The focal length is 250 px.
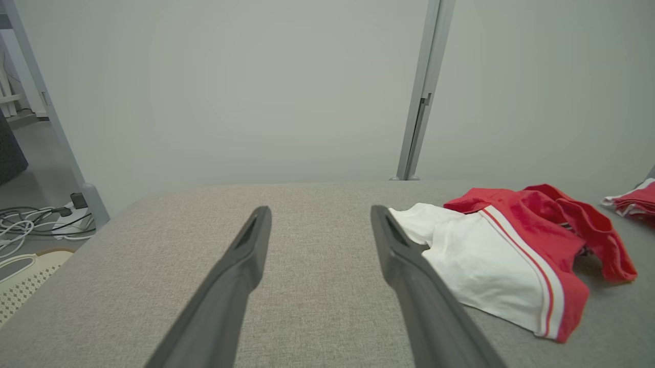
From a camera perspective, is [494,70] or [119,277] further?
[494,70]

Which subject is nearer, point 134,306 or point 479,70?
point 134,306

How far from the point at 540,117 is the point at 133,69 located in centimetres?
118.7

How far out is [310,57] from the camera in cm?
64.3

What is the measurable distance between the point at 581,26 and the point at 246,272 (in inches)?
41.80

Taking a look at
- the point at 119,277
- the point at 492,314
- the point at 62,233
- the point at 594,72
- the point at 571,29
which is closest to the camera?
the point at 492,314

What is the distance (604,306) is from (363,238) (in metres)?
0.273

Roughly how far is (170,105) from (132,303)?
22.98 inches

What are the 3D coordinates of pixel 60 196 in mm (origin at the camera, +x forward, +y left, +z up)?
(1163, 1306, -4)

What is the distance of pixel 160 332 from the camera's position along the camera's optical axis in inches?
8.74

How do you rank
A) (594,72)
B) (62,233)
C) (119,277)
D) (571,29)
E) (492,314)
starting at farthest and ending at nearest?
1. (62,233)
2. (594,72)
3. (571,29)
4. (119,277)
5. (492,314)

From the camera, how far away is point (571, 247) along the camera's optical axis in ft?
0.841

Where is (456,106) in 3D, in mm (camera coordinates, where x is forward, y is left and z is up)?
(748, -390, 269)

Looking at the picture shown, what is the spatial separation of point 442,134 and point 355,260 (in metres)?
0.651

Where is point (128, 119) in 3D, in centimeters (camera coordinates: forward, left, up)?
(66.4, 54.0, 20.6)

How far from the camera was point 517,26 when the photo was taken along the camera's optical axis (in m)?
0.648

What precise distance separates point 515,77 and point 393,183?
0.571 meters

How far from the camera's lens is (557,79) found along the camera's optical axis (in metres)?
0.725

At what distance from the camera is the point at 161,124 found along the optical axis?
2.231 feet

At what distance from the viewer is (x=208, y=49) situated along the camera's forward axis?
0.609m

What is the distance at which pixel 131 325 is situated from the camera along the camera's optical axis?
228 mm

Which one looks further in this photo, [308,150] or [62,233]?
[62,233]

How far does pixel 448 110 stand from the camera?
752mm
